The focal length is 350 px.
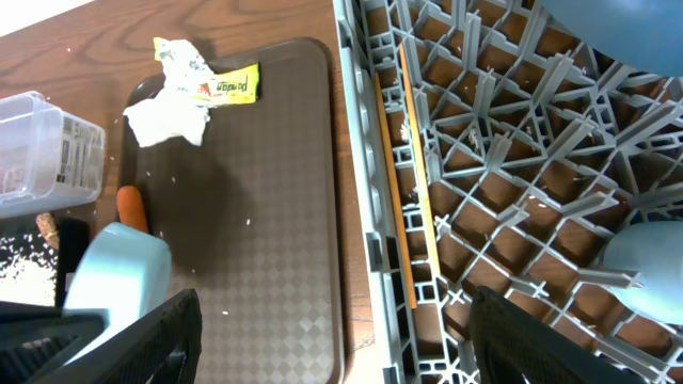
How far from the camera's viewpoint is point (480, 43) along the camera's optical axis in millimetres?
352

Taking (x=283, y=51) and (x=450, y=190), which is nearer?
(x=450, y=190)

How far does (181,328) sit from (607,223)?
13.34 inches

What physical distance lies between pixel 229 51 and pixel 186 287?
30.6 cm

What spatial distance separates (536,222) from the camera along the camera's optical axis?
0.31m

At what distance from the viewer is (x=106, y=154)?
491 mm

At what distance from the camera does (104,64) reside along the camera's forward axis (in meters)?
0.53

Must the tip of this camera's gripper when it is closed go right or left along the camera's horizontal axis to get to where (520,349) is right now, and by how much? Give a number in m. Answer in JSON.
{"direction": "right", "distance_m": 0.039}

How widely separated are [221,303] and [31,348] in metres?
0.17

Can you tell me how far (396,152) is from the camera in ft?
1.14

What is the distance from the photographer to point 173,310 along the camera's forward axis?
0.257 ft

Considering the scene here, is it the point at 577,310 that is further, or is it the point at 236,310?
the point at 236,310

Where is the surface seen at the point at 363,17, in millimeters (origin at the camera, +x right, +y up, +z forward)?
(29, 196, 392)

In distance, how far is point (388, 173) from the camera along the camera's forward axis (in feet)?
1.11

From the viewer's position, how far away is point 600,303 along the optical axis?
286 millimetres

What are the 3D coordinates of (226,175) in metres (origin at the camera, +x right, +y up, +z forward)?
(-0.135, 0.018, 0.421)

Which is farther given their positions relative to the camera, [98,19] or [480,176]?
[98,19]

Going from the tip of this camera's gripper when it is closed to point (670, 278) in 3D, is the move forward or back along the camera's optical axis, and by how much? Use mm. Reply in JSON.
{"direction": "forward", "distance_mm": 108}

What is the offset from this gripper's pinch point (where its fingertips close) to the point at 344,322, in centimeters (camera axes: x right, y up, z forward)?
(0.6, -9.8, 25.3)

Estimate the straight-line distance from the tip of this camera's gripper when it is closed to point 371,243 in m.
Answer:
0.17

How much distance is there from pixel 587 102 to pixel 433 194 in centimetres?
15.7

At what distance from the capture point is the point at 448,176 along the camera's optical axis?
1.084 ft

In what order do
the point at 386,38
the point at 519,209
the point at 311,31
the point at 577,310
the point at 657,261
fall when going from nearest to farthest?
1. the point at 657,261
2. the point at 519,209
3. the point at 577,310
4. the point at 386,38
5. the point at 311,31

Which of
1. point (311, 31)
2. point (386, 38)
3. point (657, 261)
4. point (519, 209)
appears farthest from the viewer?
point (311, 31)

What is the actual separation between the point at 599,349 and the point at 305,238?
0.27m

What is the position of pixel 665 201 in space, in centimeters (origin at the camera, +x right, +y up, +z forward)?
(24.5, -0.8, 25.7)

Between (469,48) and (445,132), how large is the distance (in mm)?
80
